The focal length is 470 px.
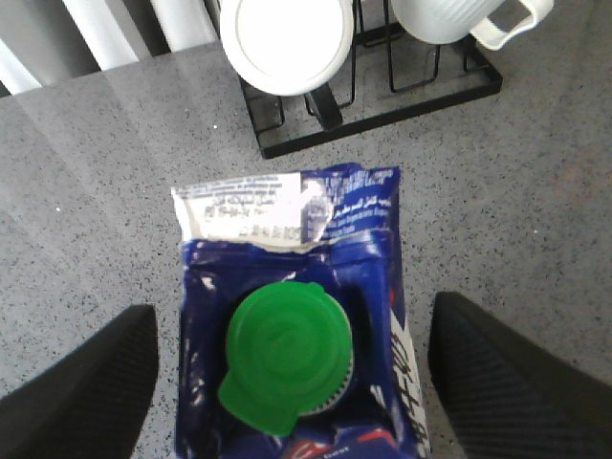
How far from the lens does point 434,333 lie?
0.108 meters

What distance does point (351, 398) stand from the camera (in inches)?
4.59

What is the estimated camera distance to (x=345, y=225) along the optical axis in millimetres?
130

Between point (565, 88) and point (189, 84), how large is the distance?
368 millimetres

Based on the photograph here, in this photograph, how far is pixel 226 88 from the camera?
49.5cm

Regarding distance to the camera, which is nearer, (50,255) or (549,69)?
(50,255)

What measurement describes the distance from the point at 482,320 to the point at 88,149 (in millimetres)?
457

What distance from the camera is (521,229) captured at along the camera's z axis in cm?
34.4

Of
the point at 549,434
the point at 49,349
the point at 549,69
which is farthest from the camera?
the point at 549,69

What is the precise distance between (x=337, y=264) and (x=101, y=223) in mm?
333

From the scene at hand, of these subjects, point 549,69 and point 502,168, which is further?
point 549,69

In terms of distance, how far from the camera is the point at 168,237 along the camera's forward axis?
385mm

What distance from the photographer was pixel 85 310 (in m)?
0.355

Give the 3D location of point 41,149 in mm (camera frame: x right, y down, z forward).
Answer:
(-266, -59, 476)

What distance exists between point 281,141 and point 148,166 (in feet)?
0.419

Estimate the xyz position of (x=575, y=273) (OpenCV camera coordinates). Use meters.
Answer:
(0.180, 0.044, 0.317)

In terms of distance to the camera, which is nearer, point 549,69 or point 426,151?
point 426,151

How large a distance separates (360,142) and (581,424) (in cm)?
36.9

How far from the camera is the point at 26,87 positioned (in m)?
0.543

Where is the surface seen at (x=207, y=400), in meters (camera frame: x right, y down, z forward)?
(-0.024, 0.047, 0.115)

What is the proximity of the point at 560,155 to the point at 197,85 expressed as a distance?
0.356m

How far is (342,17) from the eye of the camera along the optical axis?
30.2 centimetres

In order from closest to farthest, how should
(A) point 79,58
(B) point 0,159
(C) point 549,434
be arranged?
(C) point 549,434 → (B) point 0,159 → (A) point 79,58
